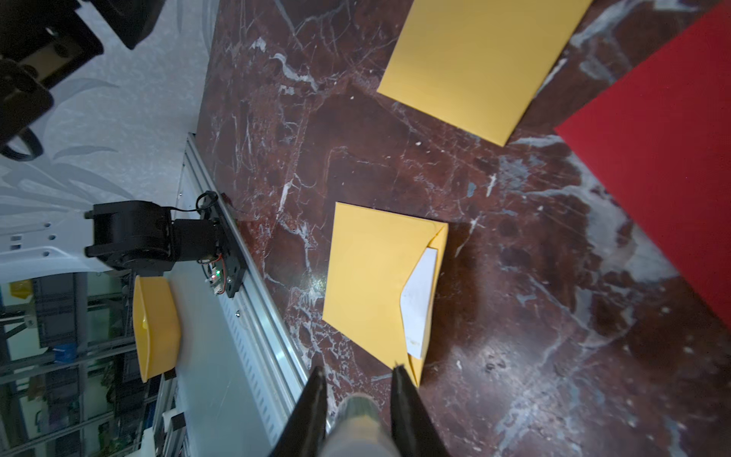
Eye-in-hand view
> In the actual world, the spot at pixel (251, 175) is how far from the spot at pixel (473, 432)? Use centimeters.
36.4 cm
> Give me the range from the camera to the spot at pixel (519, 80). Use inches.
5.5 in
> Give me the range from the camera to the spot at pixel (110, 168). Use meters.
0.558 m
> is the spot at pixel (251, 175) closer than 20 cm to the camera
no
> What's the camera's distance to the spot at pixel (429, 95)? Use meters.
0.177 m
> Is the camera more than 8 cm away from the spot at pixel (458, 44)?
yes
